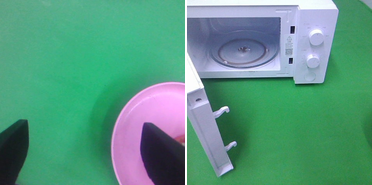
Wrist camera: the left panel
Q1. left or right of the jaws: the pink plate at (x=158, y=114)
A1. right

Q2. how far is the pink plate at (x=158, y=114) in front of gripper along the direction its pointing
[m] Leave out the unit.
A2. 0.17

